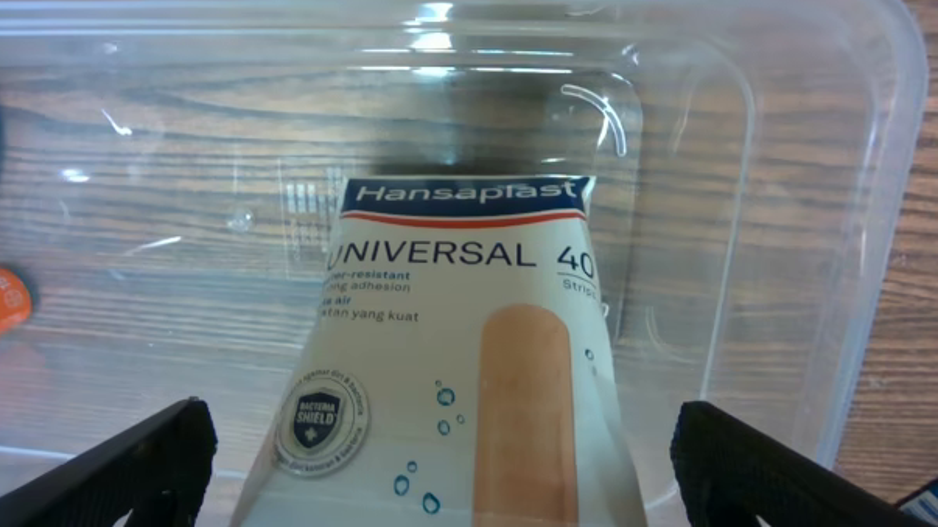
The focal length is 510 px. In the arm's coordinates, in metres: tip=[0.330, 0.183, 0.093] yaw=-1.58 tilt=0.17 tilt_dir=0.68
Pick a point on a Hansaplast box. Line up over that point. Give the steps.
Hansaplast box: at (456, 325)
Going straight down, the gripper lands at: (437, 416)
Gap right in the picture ≈ 0.003 m
Gap up in the picture ≈ 0.011 m
Picture right, in the arm's axes = (cos(yaw), sin(yaw)) = (cos(-1.58), sin(-1.58)) = (-0.009, -1.000)
Picture up, in the arm's axes = (-sin(yaw), cos(yaw)) = (1.000, -0.009)
Move = gap right · picture right + gap up · picture up = 0.003 · (-0.009, -1.000) + 0.011 · (1.000, -0.009) = (0.011, -0.003) m
New position = tip + move = (0.330, 0.183) + (0.011, -0.003) = (0.341, 0.180) m
Distance to move = √(0.011² + (-0.003)²) = 0.011 m
Lined up already (within 0.02 m)? 0.011 < 0.02, so yes
